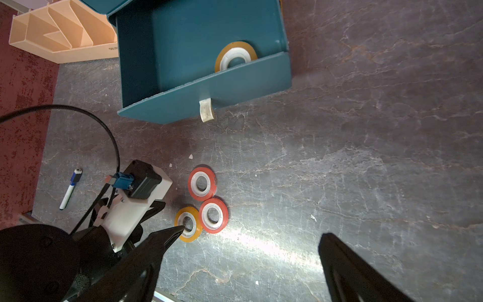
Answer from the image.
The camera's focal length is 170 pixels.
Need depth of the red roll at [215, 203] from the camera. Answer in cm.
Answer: Roughly 28.1 cm
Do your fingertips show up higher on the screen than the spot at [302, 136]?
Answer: No
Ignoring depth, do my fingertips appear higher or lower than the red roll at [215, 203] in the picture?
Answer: Lower
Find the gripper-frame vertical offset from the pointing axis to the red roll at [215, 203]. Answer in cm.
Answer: Down: 11.5 cm
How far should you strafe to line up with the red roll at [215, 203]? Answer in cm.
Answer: Left: 4.0 cm
